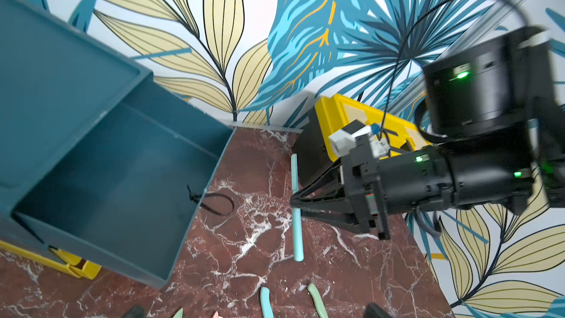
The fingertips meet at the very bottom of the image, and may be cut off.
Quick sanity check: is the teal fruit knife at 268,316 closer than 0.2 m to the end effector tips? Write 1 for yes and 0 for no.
0
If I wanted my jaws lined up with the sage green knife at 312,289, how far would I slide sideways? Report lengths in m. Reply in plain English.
The lateral move that lines the hand up with the sage green knife at 312,289 is 0.120 m to the right.
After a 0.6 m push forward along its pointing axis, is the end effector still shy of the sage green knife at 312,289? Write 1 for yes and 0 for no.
0
